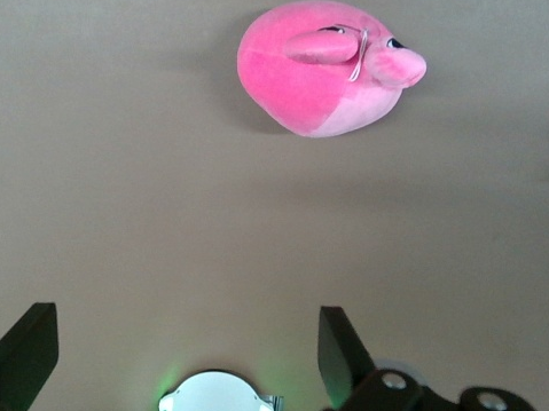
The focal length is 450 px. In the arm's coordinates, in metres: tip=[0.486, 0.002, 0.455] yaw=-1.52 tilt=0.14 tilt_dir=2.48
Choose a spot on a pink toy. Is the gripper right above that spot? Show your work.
Pink toy: pixel (321, 64)
Spot straight below the gripper: (238, 148)
Offset right in the image ≈ 0.085 m
Offset up in the image ≈ 0.104 m
Image right, in the arm's axes = (cos(yaw), sin(yaw)) = (cos(-1.52), sin(-1.52)) = (0.051, -0.999)
Image up, in the arm's axes = (-sin(yaw), cos(yaw)) = (0.999, 0.051)
Move = offset right · image right + offset up · image up = 0.085 · (0.051, -0.999) + 0.104 · (0.999, 0.051) = (0.108, -0.080) m
New position = tip + move = (0.486, 0.002) + (0.108, -0.080) = (0.594, -0.078) m
Length of the move = √(0.108² + (-0.080)²) = 0.134 m
Lined up (within 0.02 m)? 0.134 ≥ 0.02, so no
